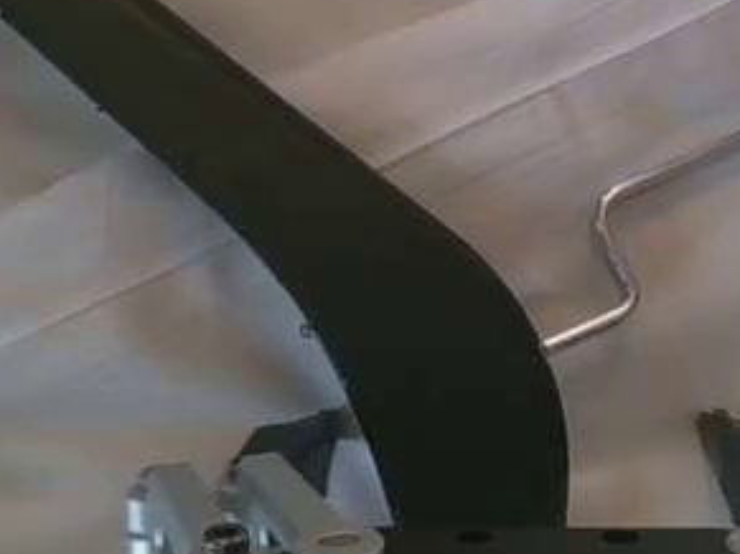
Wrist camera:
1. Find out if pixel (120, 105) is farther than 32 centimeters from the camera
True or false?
false
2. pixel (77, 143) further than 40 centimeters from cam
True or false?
false
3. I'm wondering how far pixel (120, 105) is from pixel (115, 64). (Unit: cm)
0.8 centimeters
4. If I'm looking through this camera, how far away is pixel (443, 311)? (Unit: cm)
20.2 centimeters
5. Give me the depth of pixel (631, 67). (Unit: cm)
21.4 centimeters
